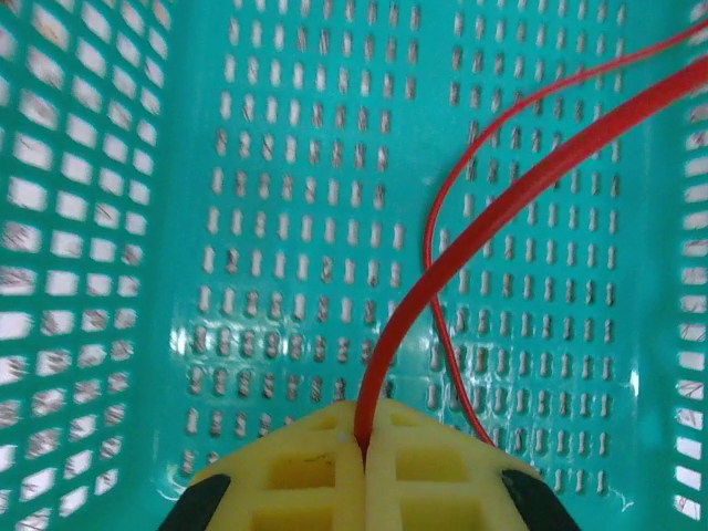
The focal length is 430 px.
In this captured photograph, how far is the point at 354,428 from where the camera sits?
0.252 ft

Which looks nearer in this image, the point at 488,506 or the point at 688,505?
the point at 488,506

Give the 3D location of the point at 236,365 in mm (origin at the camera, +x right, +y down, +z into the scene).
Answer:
(-45, 37, 160)

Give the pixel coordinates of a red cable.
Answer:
(498,210)

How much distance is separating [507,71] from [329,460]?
168 millimetres

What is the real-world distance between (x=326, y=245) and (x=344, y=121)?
0.050m

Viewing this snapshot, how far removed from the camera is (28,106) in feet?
0.333

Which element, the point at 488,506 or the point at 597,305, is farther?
the point at 597,305

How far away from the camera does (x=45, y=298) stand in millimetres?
111

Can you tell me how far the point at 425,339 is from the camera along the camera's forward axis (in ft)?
0.549

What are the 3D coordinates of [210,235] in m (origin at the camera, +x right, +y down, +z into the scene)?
(-0.055, -0.012, 0.162)

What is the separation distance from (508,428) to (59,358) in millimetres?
155

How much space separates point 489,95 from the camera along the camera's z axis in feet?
0.575

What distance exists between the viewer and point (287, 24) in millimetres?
170

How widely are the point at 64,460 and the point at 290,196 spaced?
0.110 m

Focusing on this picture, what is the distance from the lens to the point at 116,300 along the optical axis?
137 mm

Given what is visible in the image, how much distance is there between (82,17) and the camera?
0.116 meters
